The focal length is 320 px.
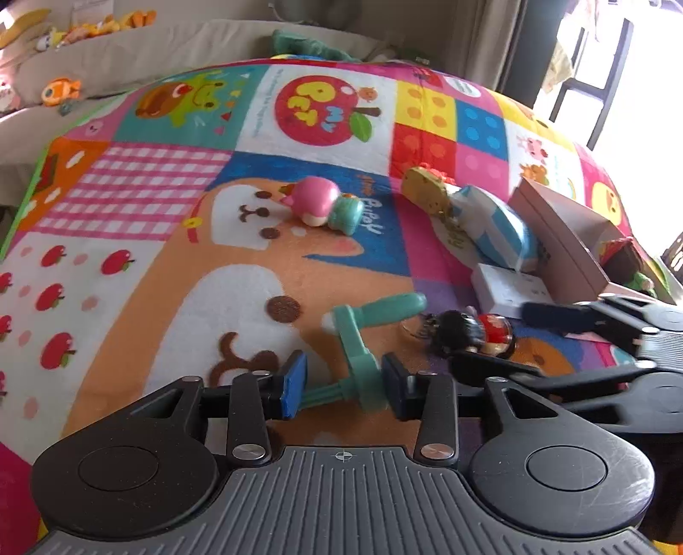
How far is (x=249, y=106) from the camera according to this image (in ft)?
1.208

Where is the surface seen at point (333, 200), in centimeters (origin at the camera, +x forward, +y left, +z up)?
(25.1, 0.7, 6.6)

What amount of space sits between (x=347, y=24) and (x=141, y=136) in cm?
96.0

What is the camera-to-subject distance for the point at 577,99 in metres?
1.984

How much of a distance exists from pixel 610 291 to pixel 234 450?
28.0cm

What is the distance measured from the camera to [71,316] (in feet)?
0.512

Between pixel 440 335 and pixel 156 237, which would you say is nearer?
pixel 440 335

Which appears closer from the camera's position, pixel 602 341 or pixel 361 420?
pixel 361 420

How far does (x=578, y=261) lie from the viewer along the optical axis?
0.228 m

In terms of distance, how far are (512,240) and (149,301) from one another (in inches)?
11.35

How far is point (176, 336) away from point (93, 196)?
0.794 ft

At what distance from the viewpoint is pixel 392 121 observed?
0.398 m

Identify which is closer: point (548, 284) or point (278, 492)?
point (278, 492)

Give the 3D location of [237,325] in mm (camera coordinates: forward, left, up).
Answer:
(175, 60, -25)

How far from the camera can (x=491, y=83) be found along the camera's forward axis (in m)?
0.689

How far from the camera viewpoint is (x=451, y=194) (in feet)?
0.942

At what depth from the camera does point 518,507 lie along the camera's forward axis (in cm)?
4.1
